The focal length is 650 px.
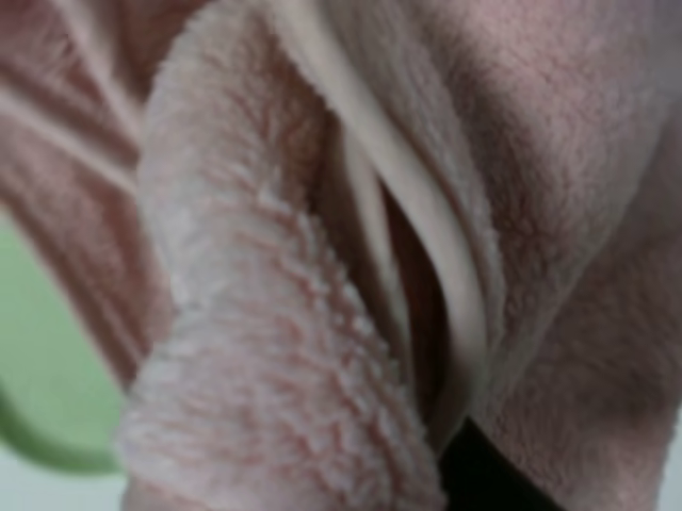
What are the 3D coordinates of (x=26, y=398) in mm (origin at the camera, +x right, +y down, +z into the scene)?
(-121, 56, 252)

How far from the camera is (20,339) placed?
0.792 feet

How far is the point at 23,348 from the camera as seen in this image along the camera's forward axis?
243mm

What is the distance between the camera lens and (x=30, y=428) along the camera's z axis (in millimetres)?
258

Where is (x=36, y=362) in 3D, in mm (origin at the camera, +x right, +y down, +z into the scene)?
(-114, 41, 245)

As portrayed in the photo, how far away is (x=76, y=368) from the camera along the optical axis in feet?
0.805

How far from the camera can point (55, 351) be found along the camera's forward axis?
0.796 feet

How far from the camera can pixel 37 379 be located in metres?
0.248

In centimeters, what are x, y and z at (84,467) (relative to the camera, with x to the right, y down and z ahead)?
(-10.3, 8.7, 26.5)

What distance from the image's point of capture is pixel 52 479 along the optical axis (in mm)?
269

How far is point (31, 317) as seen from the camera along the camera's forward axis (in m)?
0.237

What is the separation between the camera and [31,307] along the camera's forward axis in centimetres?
23.5
